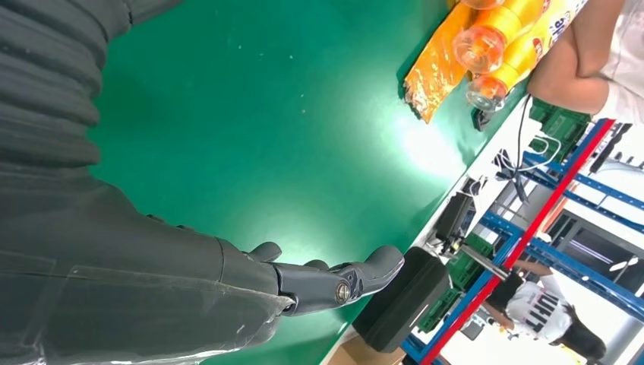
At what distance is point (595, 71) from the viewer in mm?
698

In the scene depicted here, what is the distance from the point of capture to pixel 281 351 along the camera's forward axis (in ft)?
1.986

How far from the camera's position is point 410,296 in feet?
2.536

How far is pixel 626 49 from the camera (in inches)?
26.14

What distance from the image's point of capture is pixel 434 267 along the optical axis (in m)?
0.792

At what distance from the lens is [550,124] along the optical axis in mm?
2361

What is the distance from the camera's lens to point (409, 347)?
2527mm

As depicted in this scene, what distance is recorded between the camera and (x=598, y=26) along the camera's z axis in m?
0.647
